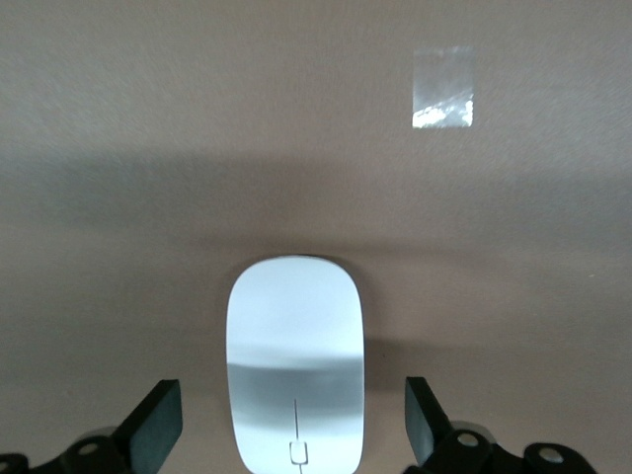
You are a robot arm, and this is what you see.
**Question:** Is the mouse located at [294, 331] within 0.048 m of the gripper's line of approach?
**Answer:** Yes.

